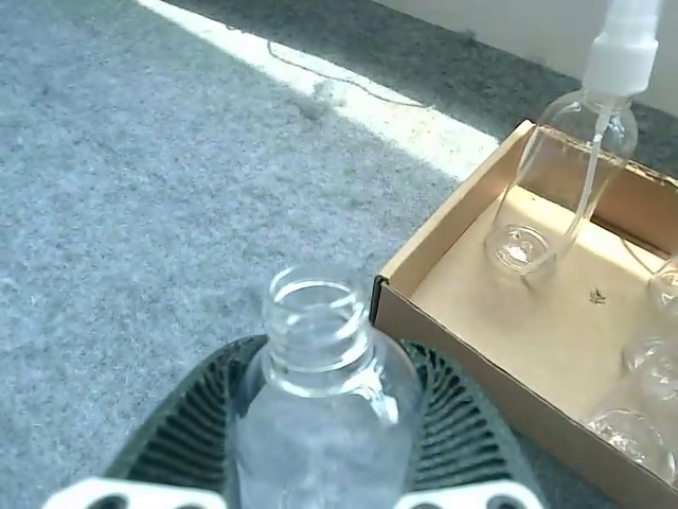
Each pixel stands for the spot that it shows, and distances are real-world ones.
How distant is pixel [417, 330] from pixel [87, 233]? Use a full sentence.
The real-world distance between pixel [87, 233] and pixel [417, 330] is approximately 7 inches.
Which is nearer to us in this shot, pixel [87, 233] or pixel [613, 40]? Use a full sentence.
Between pixel [87, 233] and pixel [613, 40], the one closer to the camera is pixel [613, 40].
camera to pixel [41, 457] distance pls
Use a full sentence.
The estimated depth of pixel [41, 457] from the camera is 8 inches.
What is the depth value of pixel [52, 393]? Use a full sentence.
The z-distance from the camera to pixel [52, 393] is 8 inches.
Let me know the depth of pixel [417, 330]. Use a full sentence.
Pixel [417, 330] is at a depth of 8 inches.
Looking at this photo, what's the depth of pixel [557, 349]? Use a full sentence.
Along the camera's viewing axis, pixel [557, 349] is 9 inches out.
